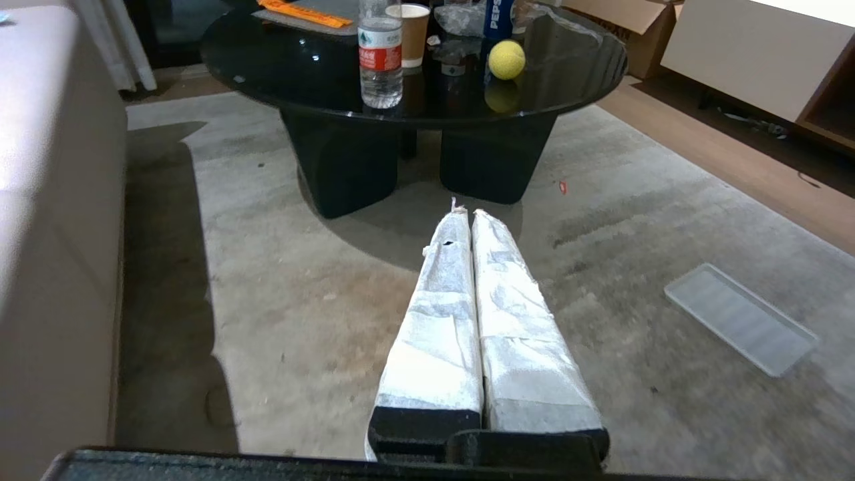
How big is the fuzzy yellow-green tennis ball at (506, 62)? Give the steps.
Physical size: about 6.7 cm
Opposite edges: (506, 40), (506, 79)
Size in the image = 79 - 40 = 39 px
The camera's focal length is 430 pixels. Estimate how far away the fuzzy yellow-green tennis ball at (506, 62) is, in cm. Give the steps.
Depth = focal length * physical size / size in the image = 430 * 6.7 / 39 = 73.9 cm
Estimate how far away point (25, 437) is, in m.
0.388
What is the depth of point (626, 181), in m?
1.351
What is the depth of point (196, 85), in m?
1.755
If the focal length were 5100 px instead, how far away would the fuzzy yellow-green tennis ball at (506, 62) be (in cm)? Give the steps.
Depth = focal length * physical size / size in the image = 5100 * 6.7 / 39 = 876.2 cm
